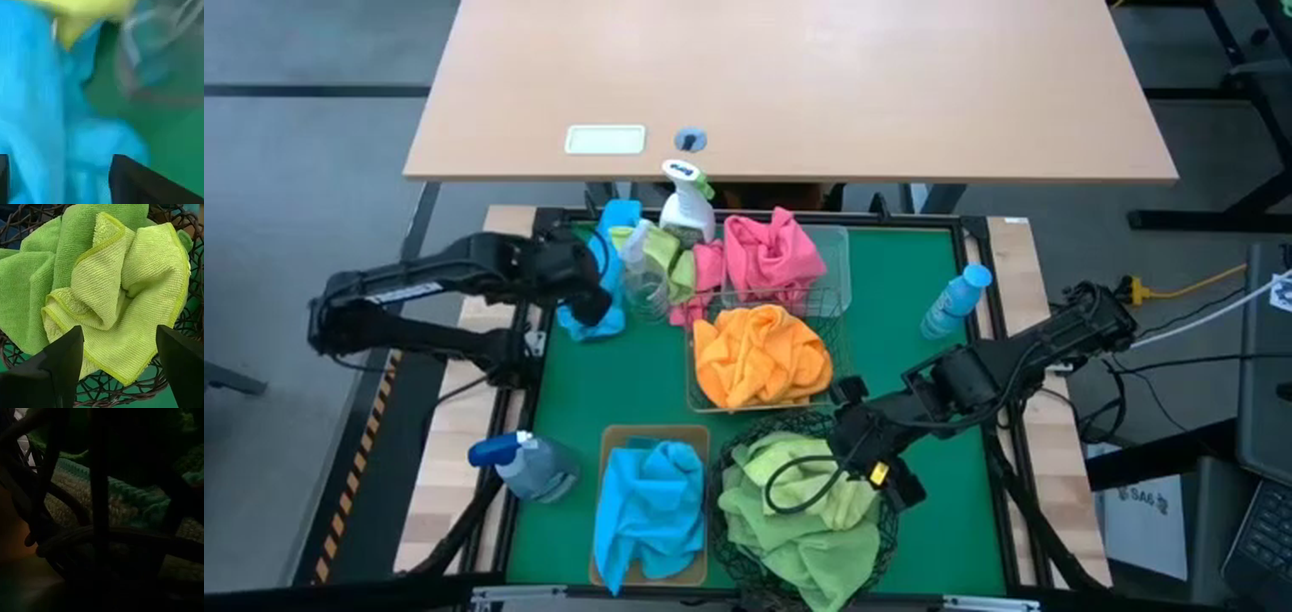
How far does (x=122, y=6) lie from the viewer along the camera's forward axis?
0.249 meters

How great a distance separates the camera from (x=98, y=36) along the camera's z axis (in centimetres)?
30.8

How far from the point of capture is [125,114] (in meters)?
0.301

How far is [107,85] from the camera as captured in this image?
305 mm

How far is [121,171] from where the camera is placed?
0.093m

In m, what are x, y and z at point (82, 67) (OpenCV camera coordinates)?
(-0.018, -0.029, 0.294)

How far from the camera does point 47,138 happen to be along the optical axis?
249 millimetres

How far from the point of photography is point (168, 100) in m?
0.304

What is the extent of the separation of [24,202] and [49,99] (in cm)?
7.7

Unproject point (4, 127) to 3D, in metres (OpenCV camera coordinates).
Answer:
(-0.069, 0.018, 0.237)

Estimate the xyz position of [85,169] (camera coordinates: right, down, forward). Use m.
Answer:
(-0.013, 0.051, 0.263)

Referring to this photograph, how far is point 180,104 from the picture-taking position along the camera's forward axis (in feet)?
0.997

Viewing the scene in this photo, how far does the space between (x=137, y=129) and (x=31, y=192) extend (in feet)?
0.351

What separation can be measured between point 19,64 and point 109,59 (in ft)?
0.294

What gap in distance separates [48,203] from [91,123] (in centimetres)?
7.2

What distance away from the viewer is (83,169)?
263mm
